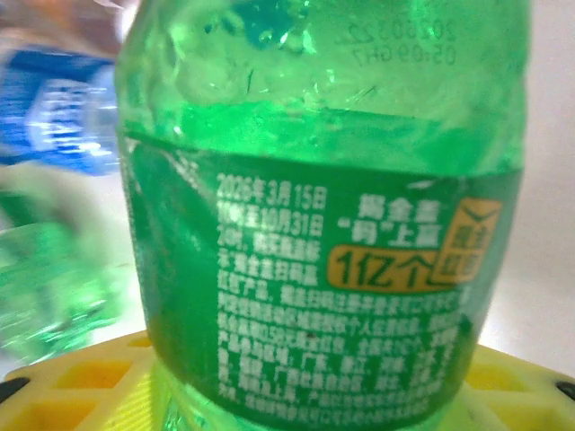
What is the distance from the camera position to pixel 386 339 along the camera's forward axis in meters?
0.052

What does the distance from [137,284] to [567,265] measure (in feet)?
0.788

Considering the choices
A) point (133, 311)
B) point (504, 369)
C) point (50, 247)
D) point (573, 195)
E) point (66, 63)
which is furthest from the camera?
point (133, 311)

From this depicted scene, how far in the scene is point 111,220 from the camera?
239 millimetres

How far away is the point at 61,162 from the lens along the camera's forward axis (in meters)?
0.180

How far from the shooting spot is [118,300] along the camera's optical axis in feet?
0.794

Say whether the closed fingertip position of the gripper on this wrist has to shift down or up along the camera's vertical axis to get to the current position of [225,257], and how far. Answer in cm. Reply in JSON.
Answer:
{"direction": "up", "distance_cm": 2.8}

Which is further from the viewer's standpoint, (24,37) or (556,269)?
(24,37)

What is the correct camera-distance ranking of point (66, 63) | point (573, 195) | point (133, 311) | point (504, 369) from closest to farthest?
1. point (504, 369)
2. point (573, 195)
3. point (66, 63)
4. point (133, 311)

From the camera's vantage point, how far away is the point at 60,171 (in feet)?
0.824

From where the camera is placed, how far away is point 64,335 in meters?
0.194

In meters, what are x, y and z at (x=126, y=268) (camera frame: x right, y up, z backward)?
(-0.108, -0.036, -0.238)

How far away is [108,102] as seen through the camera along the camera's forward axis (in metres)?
0.174

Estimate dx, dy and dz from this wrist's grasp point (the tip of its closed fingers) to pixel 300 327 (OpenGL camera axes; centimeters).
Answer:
(0.1, 1.7, 4.3)

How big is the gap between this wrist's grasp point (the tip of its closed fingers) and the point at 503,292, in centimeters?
12.3

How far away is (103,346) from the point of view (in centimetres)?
7.7

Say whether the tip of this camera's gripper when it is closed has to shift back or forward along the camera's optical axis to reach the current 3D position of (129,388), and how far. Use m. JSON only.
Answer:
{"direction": "back", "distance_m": 0.032}

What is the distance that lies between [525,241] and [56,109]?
0.227 meters

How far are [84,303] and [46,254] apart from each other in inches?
1.58

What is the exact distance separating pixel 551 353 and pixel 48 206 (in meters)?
0.318

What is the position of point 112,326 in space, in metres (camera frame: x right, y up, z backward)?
(-0.121, -0.078, -0.246)

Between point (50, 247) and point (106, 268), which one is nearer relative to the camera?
point (50, 247)

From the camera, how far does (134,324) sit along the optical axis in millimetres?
239

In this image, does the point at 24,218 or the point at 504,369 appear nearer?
the point at 504,369

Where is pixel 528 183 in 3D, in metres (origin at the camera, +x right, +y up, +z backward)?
(0.110, 0.014, -0.158)

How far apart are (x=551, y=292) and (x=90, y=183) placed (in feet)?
0.902

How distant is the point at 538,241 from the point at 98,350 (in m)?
0.176
